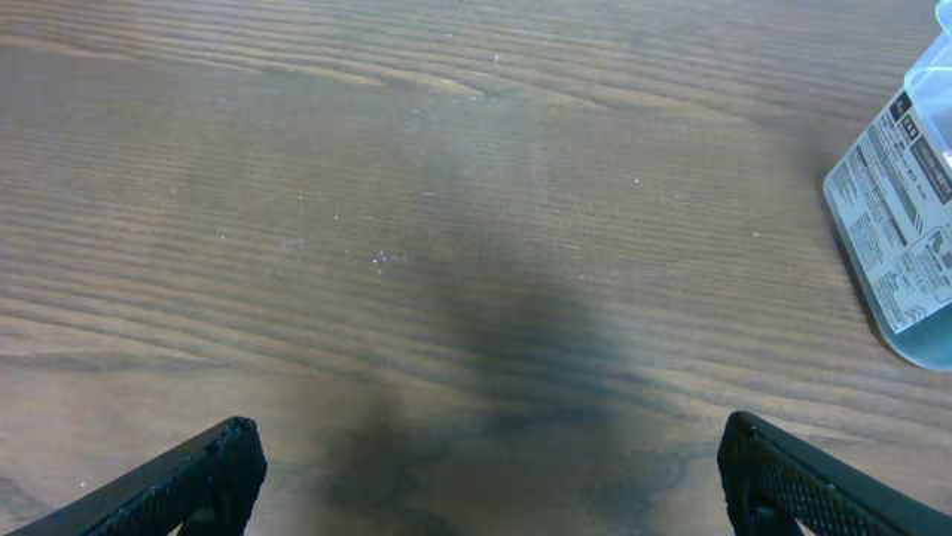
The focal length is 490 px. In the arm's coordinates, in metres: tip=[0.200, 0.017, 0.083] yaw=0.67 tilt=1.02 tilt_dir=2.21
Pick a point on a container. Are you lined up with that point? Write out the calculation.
Container: at (887, 185)
Where the gripper would land if lowered vertically: (465, 501)
Gap right in the image ≈ 0.180 m
Gap up in the image ≈ 0.121 m
Image right, in the arm's axes = (cos(yaw), sin(yaw)) = (cos(0.67), sin(0.67)) = (0.784, 0.621)
Image up, in the arm's axes = (-sin(yaw), cos(yaw)) = (-0.621, 0.784)
Move = gap right × image right + gap up × image up = 0.180 × (0.784, 0.621) + 0.121 × (-0.621, 0.784) = (0.066, 0.207) m
New position = tip + move = (0.200, 0.017) + (0.066, 0.207) = (0.266, 0.224) m
Length of the move = √(0.066² + 0.207²) = 0.217 m
Lined up (within 0.02 m)? 0.217 ≥ 0.02, so no
